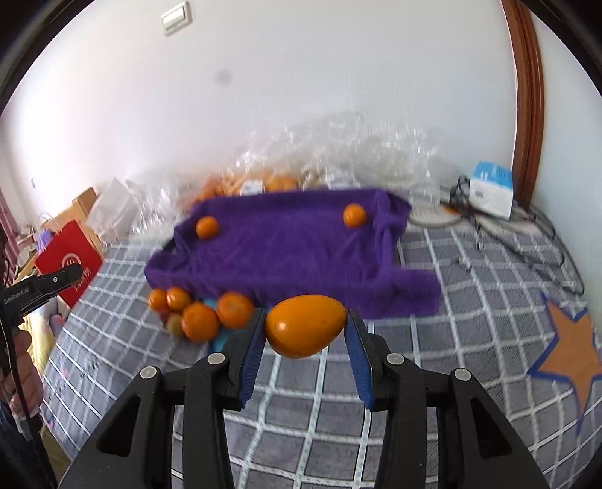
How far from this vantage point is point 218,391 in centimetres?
6.1

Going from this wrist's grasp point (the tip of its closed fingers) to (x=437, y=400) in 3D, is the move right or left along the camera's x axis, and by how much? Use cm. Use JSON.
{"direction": "right", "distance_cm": 4.4}

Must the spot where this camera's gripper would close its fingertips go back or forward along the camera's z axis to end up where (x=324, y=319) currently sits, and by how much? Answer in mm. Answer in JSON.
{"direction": "back", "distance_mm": 26}

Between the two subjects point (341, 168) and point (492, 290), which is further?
point (341, 168)

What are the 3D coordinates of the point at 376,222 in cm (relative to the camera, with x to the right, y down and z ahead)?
(9.4, -4.3, 29.4)

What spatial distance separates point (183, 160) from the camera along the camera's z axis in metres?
0.548

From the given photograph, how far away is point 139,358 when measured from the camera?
0.682 ft

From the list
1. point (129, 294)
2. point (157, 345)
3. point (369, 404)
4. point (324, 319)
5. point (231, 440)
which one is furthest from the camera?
point (129, 294)

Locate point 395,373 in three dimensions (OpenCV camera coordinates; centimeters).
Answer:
(3.0, 3.9, 6.6)

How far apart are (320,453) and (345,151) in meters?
0.451

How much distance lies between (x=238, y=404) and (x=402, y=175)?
17.46 inches

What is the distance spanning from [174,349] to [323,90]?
516 millimetres

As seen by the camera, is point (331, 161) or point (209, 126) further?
point (209, 126)

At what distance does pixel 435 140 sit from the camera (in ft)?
1.130

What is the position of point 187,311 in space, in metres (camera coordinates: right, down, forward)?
(-0.124, 0.059, 0.218)

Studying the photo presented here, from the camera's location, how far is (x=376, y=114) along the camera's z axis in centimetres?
40.2

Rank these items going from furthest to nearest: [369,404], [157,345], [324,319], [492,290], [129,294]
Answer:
[129,294], [157,345], [492,290], [324,319], [369,404]

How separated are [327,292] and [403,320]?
0.082m

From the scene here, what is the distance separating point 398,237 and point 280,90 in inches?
15.62

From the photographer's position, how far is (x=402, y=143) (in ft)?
1.166

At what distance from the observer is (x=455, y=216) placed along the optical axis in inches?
12.75

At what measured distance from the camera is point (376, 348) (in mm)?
81

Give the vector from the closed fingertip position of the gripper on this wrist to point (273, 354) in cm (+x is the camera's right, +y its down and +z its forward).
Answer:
(-3.2, 5.8, 7.7)

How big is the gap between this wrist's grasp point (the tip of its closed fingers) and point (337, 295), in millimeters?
90

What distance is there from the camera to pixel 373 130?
0.369 m

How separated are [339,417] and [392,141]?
417mm
